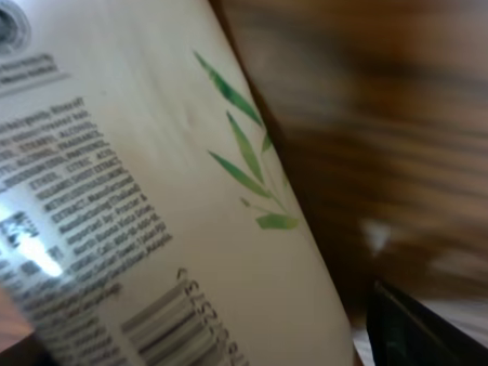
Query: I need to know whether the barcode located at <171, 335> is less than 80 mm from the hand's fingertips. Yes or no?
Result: yes
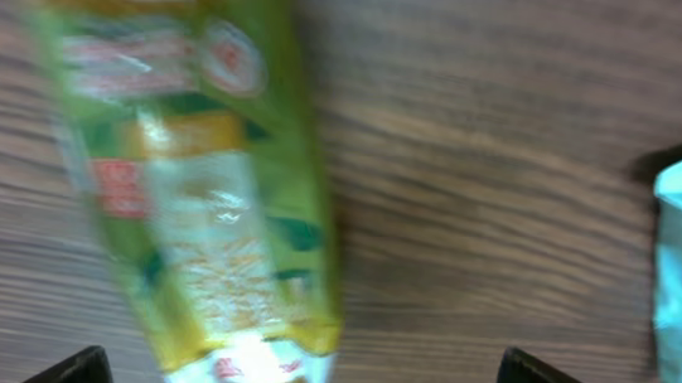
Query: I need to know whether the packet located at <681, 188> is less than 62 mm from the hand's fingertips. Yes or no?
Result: no
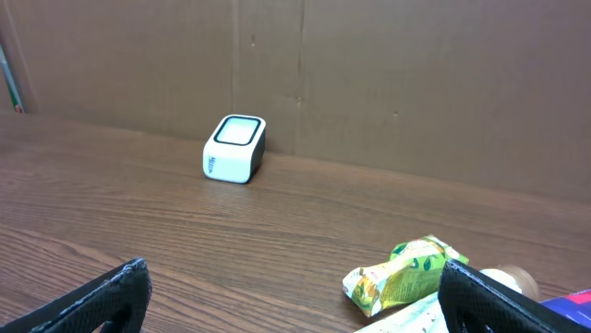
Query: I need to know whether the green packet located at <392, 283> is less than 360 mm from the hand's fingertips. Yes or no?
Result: yes
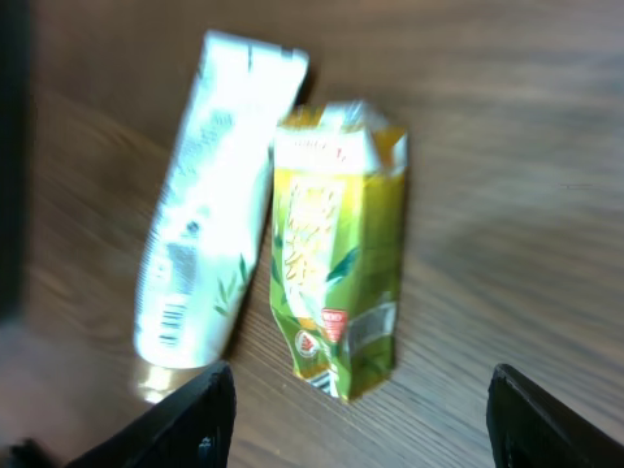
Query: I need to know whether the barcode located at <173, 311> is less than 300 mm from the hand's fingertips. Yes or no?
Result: yes
